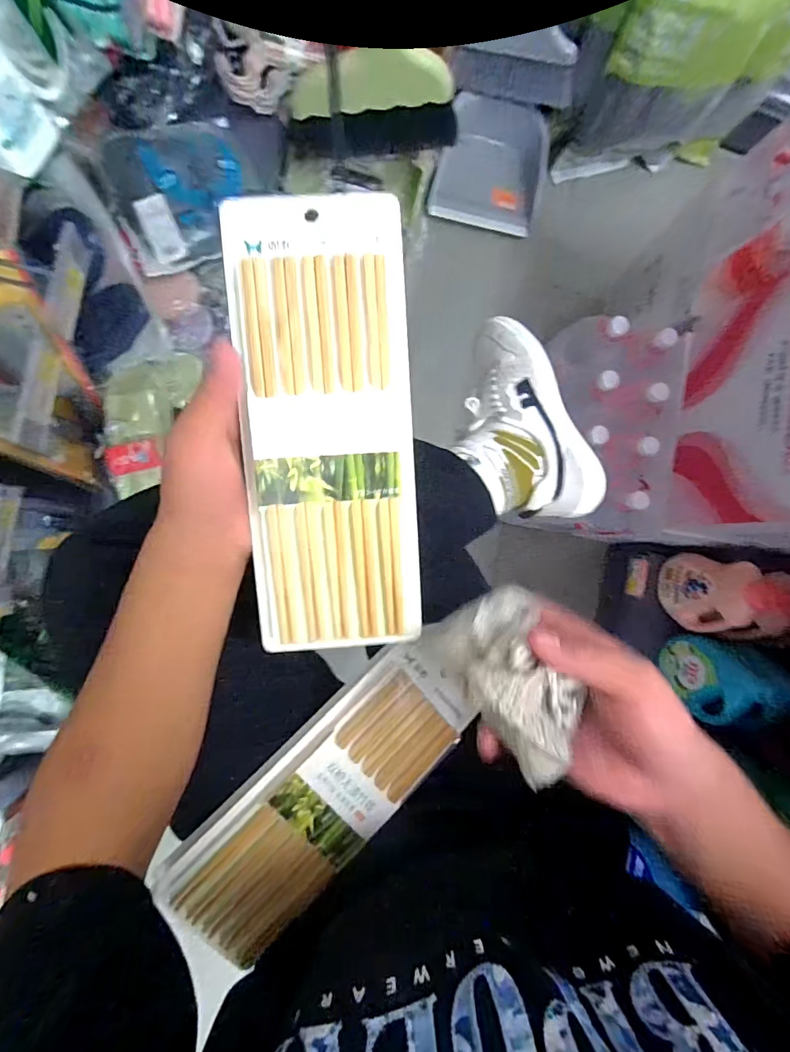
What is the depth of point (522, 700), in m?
0.241
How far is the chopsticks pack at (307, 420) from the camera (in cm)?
28.6
